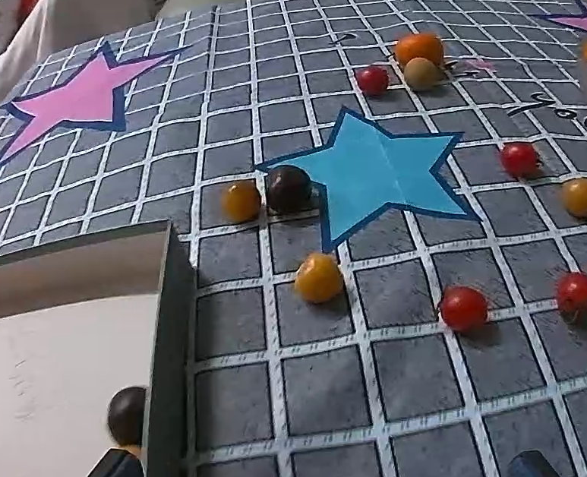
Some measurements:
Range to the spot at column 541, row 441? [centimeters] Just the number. 15.6
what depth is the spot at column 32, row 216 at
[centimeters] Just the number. 30.6
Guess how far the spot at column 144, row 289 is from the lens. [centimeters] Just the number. 23.5
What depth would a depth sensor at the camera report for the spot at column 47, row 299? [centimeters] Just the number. 23.9
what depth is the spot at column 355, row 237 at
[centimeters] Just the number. 24.3
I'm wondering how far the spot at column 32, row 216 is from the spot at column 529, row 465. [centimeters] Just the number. 33.6
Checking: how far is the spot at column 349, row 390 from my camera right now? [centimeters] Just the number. 18.4
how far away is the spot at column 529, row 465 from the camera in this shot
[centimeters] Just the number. 9.0
